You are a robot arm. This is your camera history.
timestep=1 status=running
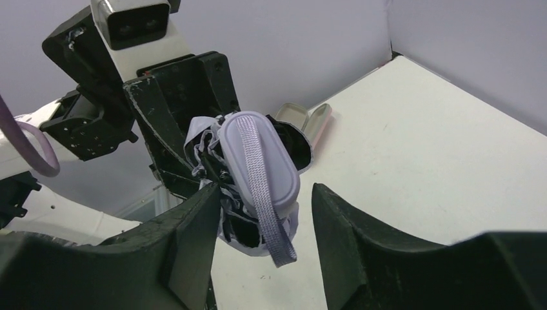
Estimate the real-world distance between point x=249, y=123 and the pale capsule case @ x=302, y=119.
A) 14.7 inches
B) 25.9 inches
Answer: B) 25.9 inches
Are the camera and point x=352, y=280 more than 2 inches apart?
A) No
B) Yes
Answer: B) Yes
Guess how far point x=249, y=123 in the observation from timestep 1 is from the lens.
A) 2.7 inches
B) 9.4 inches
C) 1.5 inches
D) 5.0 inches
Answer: D) 5.0 inches
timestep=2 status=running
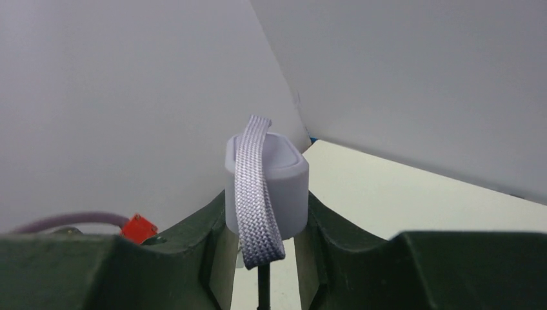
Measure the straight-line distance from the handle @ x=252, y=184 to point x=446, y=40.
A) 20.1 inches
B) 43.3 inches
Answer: A) 20.1 inches
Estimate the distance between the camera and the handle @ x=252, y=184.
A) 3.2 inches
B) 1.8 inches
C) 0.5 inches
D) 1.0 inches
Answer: A) 3.2 inches
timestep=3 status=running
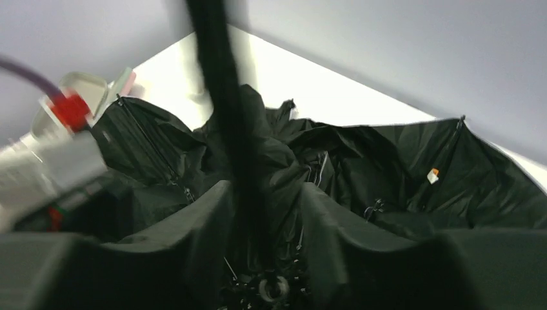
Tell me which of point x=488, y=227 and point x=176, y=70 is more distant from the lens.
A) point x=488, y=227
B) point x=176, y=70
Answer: B) point x=176, y=70
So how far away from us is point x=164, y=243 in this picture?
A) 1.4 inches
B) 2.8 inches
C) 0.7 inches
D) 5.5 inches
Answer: B) 2.8 inches
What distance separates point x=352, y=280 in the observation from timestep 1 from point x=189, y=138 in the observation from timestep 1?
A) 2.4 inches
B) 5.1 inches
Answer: B) 5.1 inches
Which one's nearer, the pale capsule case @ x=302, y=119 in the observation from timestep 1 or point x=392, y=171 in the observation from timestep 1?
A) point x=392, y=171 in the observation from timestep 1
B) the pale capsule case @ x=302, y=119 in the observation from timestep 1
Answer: A) point x=392, y=171 in the observation from timestep 1
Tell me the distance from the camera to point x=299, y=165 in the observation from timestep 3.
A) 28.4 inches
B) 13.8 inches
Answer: B) 13.8 inches
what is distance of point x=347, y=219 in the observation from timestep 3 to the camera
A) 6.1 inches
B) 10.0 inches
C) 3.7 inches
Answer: C) 3.7 inches
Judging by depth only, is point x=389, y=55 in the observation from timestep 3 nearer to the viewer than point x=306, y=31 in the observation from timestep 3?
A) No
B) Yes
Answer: B) Yes
